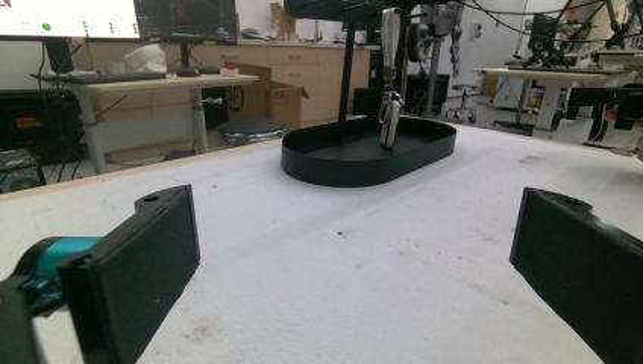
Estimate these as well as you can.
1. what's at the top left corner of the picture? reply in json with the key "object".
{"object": "monitor"}
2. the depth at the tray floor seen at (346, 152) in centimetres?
46.5 cm
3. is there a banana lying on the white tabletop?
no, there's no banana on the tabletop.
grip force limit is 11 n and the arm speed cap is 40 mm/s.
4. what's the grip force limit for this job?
11 n
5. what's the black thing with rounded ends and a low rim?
a black oval tray
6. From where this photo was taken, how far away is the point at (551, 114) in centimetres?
180.5 cm
